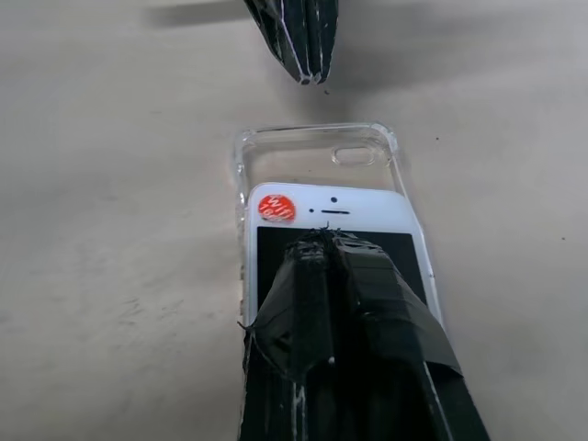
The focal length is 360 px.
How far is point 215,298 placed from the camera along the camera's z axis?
0.108m

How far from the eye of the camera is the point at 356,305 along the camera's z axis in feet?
0.205

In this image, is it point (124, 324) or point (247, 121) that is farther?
point (247, 121)

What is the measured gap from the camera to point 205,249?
0.113m

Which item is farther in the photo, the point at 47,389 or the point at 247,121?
the point at 247,121

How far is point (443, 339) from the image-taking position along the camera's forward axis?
2.39 inches

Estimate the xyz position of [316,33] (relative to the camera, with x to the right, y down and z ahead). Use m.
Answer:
(0.008, -0.056, 0.108)

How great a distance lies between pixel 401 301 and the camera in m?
0.064

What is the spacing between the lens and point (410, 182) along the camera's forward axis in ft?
0.431

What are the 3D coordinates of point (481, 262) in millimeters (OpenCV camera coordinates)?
(64, 14, 120)

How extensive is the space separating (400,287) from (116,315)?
0.080 metres

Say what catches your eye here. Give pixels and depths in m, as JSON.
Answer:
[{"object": "case", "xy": [313, 152], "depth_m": 0.133}]

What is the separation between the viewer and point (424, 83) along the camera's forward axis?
0.491 ft

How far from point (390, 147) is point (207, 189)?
0.070 meters

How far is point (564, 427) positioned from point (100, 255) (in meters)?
0.142

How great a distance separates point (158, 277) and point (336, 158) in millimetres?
73

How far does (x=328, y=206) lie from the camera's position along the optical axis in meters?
0.122

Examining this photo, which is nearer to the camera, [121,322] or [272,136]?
[121,322]
